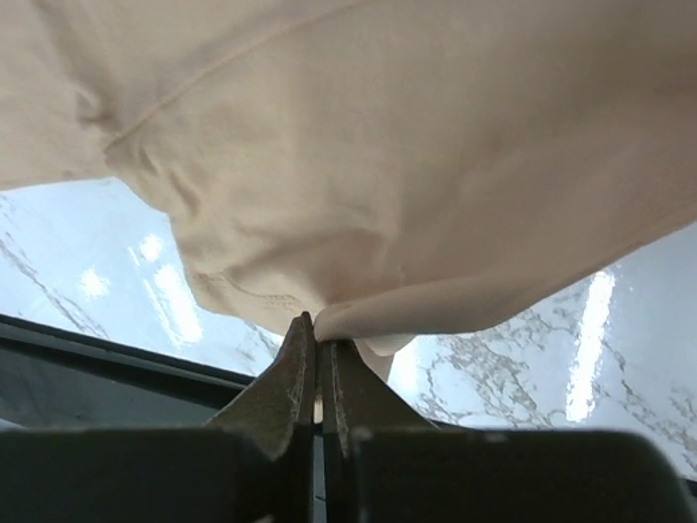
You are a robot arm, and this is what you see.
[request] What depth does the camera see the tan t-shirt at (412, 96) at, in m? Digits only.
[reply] 0.15
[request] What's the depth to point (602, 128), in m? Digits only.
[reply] 0.14
